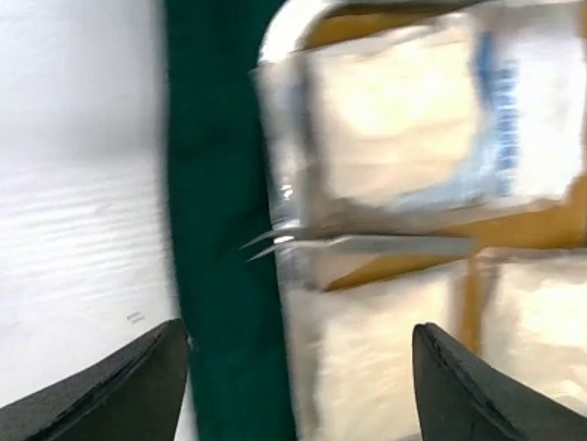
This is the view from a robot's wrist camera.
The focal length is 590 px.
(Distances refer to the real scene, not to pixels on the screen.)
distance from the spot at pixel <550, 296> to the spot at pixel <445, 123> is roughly 11.4cm
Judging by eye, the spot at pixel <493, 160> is 25.8cm from the camera.
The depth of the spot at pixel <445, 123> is 23.9cm.
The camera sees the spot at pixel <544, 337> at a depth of 29.3cm.
